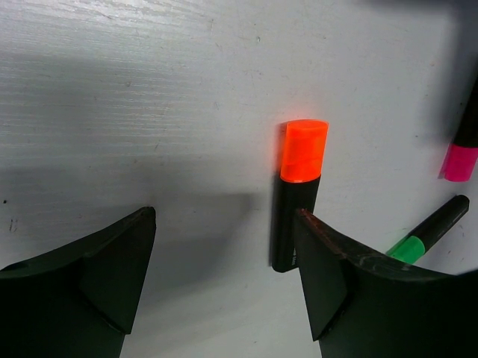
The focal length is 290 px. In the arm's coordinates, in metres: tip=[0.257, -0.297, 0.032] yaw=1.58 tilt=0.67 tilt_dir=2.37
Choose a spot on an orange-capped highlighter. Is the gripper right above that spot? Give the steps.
Orange-capped highlighter: at (304, 138)
Going straight down, the gripper lands at: (208, 199)
Gap right in the image: about 0.050 m
Gap up in the image: about 0.033 m
Image right, in the arm's axes = (cos(yaw), sin(yaw)) = (cos(1.58), sin(1.58)) = (-0.009, 1.000)
Image up, in the arm's axes = (-sin(yaw), cos(yaw)) = (-1.000, -0.009)
Move = gap right * image right + gap up * image up = 0.050 * (-0.009, 1.000) + 0.033 * (-1.000, -0.009) = (-0.033, 0.050) m
Target = tip + move = (0.257, -0.297) + (-0.033, 0.050) = (0.224, -0.247) m
Distance to move = sqrt((-0.033)^2 + 0.050^2) = 0.060 m
Lined up (within 0.02 m)? 0.060 >= 0.02, so no
